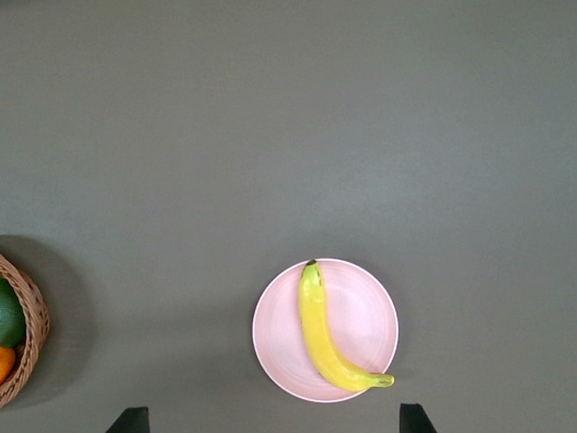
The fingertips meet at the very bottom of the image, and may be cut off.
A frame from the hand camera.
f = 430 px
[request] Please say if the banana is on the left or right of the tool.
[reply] right
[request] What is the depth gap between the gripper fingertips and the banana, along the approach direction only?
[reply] 38.5 cm
